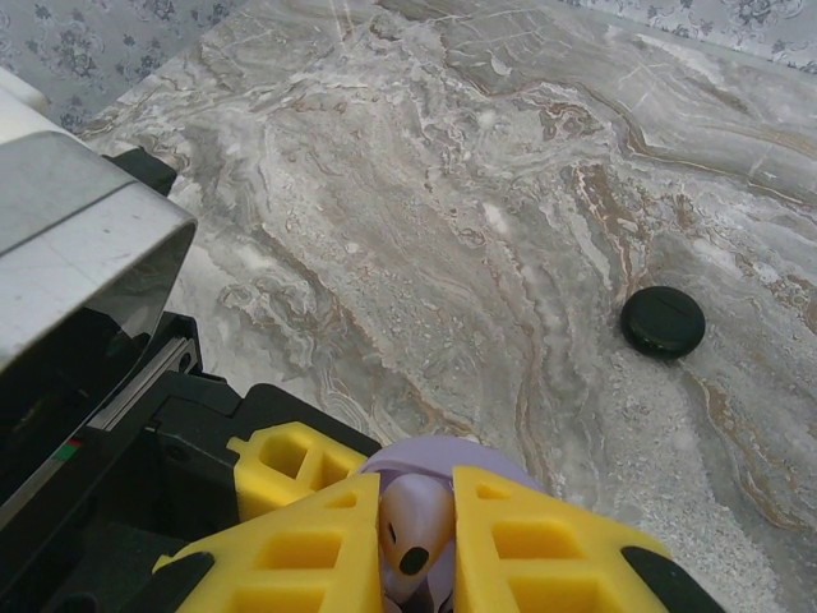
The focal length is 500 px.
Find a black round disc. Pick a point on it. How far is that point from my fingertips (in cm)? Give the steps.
Where the fingertips would meet: at (415, 495), depth ≈ 9.3 cm
Black round disc: at (661, 319), depth ≈ 30.9 cm
Ahead = object depth - fingertip depth = 30.9 - 9.3 = 21.6 cm
Right of the fingertips ≈ 15.6 cm
Down from the fingertips ≈ -2.7 cm
Straight-line distance = sqrt(ahead^2 + right^2 + down^2) = sqrt(21.6^2 + 15.6^2 + (-2.7)^2) = 26.8 cm
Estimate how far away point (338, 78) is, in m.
0.500
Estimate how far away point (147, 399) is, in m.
0.112
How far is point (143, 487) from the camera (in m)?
0.111
